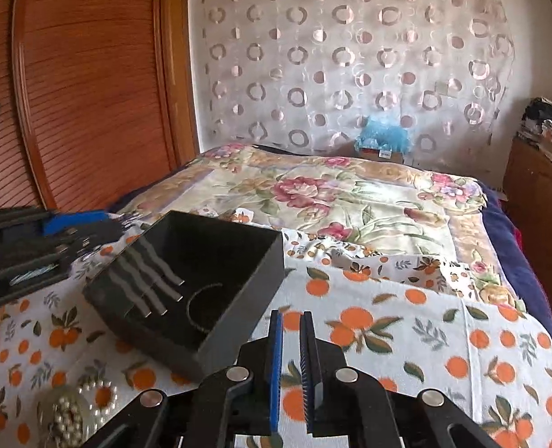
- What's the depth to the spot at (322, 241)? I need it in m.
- 0.746 m from the camera.
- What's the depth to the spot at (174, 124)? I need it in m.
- 1.271 m from the camera.
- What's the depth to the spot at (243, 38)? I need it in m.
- 1.742 m from the camera.
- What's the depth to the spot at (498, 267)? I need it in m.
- 0.627 m from the camera.
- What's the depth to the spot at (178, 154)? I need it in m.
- 1.356 m from the camera.
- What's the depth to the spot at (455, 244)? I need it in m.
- 0.735 m from the camera.
